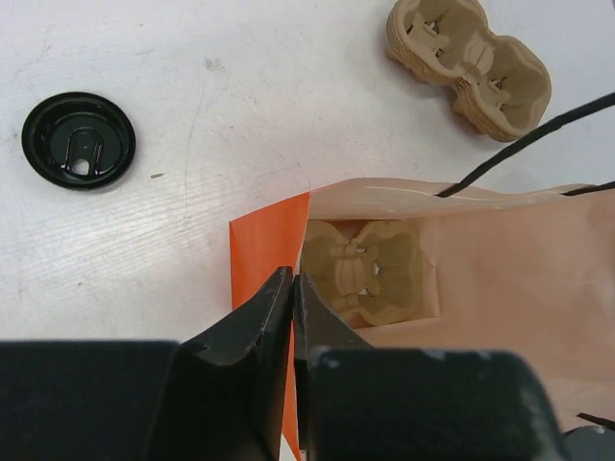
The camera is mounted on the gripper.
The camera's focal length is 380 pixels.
### Give me the direct distance from the point at (246,55) to the point at (218,113).
A) 0.8 inches B) 2.8 inches C) 0.4 inches D) 1.5 inches
B

### What depth does the camera see the point at (480,31) at?
A) 4.6 inches B) 2.5 inches C) 8.8 inches D) 16.5 inches
D

### What's the distance between the point at (124,317) and the point at (480,31)?
A) 36.5 inches B) 19.1 inches C) 10.0 inches D) 69.6 inches
B

### What's the range from the camera to the point at (52,365)?
A) 2.6 inches B) 1.3 inches
B

### Give me the range from the camera to the point at (246,55).
A) 15.8 inches B) 22.1 inches C) 8.0 inches D) 11.2 inches
A

